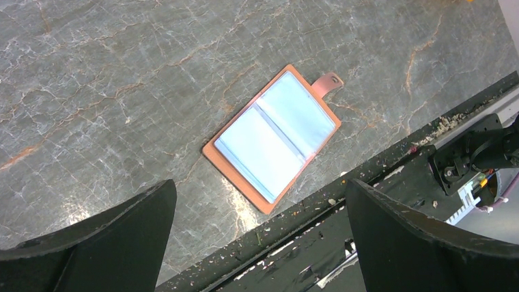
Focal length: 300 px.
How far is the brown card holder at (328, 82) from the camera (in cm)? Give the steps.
Real size ≈ 17.7 cm
Opposite edges: (232, 183), (338, 77)
Size in pixels = √((338 − 232)² + (183 − 77)²) = 150 px
Distance from the camera = focal length × real size ÷ size in pixels = 300 × 17.7 ÷ 150 = 35.4 cm
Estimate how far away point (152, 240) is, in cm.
11.7
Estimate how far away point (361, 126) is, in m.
0.409
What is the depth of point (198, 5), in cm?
33.4
